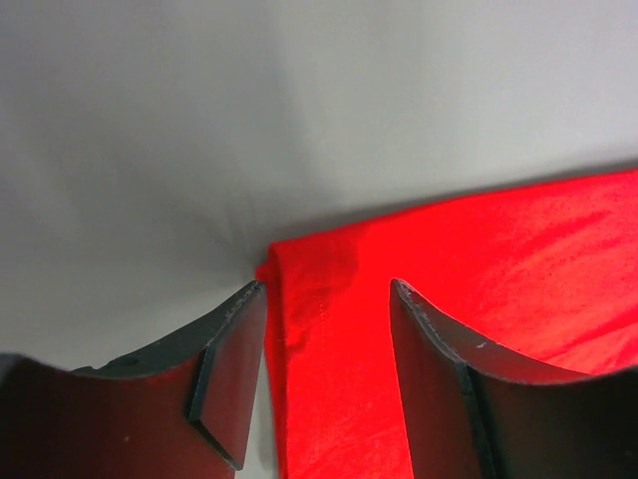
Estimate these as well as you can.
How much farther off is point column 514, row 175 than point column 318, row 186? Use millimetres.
43 mm.

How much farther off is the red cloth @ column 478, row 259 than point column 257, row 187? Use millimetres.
62 mm.

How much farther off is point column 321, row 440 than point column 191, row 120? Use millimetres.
84 mm.

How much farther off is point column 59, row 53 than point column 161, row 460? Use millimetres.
43 mm.

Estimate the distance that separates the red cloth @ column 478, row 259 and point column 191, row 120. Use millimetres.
157 mm.

